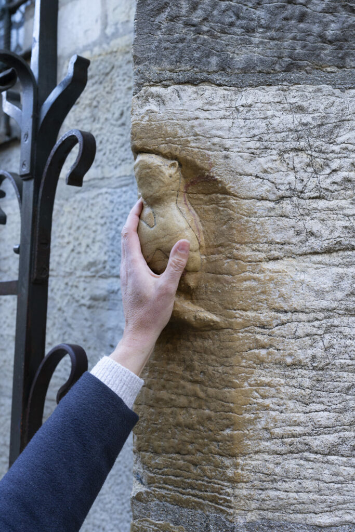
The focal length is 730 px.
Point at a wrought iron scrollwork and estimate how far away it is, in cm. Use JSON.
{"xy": [50, 191], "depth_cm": 107.0}
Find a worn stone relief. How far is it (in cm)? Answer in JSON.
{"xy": [169, 229], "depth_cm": 83.3}
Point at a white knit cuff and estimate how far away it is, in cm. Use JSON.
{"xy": [118, 379], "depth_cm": 81.7}
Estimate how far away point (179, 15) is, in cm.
84.9
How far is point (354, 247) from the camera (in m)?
0.830
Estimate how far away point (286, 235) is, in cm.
83.1
